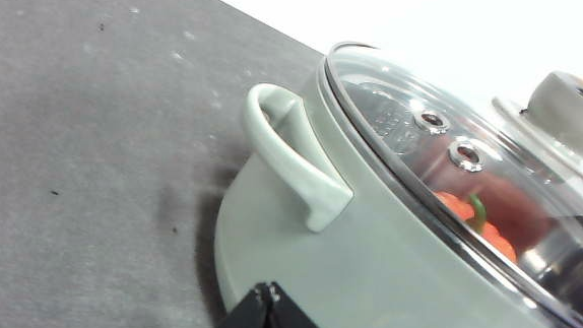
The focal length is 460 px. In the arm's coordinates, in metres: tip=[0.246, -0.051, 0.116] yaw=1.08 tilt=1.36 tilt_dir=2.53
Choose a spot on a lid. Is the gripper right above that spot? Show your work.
Lid: pixel (524, 209)
Going straight down, the gripper lands: below the image
Error right in the image ≈ 0.162 m
Error up in the image ≈ 0.129 m
Image right, in the arm's axes = (cos(yaw), sin(yaw)) = (cos(1.08), sin(1.08)) = (0.471, 0.882)
Image up, in the arm's axes = (-sin(yaw), cos(yaw)) = (-0.882, 0.471)
Move = error right * image right + error up * image up = 0.162 * (0.471, 0.882) + 0.129 * (-0.882, 0.471) = (-0.037, 0.204) m
Target = tip + move = (0.246, -0.051) + (-0.037, 0.204) = (0.209, 0.153) m
Length of the move = sqrt((-0.037)^2 + 0.204^2) = 0.207 m
Lined up (within 0.02 m)? 0.207 >= 0.02, so no
